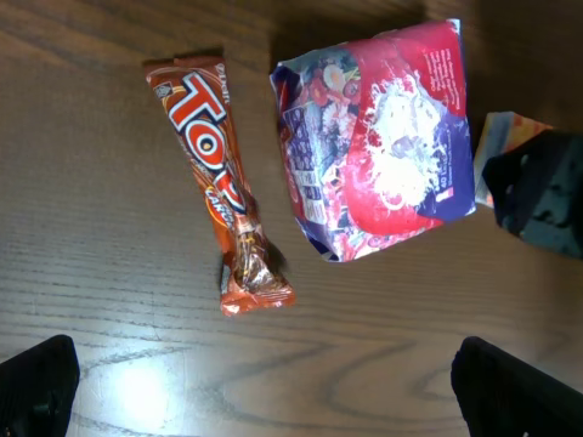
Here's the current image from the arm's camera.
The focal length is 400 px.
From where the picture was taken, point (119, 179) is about 25 cm away.
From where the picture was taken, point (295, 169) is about 25 cm away.
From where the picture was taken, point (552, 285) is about 42 cm away.
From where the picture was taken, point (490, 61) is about 34 cm away.
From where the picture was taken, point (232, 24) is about 26 cm away.
